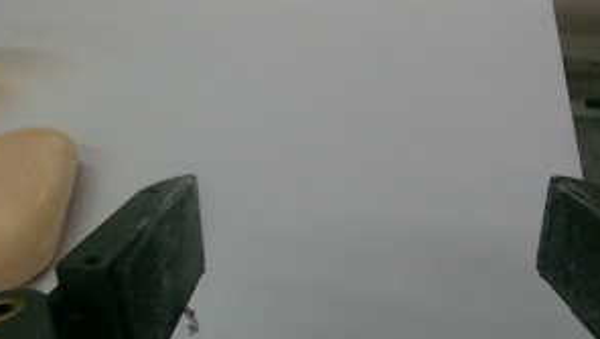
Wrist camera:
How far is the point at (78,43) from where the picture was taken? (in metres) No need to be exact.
0.33 m

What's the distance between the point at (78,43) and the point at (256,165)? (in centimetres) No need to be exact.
22 cm

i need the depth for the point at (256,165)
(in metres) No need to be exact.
0.19 m

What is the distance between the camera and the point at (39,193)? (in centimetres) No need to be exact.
18 cm

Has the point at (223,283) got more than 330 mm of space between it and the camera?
no

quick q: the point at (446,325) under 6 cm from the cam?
no

